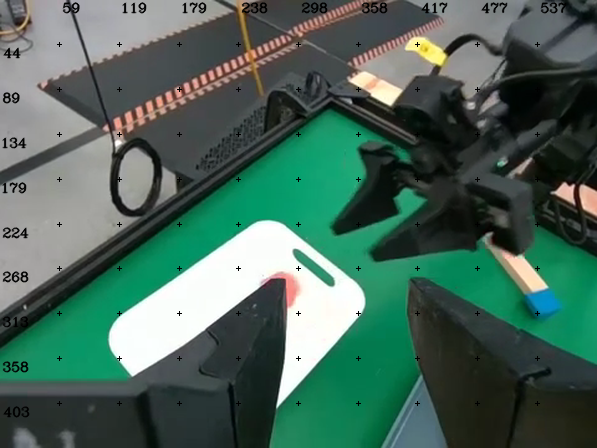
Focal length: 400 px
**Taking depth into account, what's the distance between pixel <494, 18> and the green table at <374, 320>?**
409.1 cm

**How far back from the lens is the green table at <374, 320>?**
I'd say 45.5 cm.

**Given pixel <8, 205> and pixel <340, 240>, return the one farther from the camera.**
Pixel <8, 205> is the more distant one.

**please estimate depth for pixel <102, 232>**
Maybe 147.9 cm.

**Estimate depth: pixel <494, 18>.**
About 360.4 cm.

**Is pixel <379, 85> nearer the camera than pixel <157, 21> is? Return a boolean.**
true

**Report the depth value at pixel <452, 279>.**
The depth is 51.3 cm.

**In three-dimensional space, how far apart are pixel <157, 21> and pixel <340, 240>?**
It's about 258.4 cm.

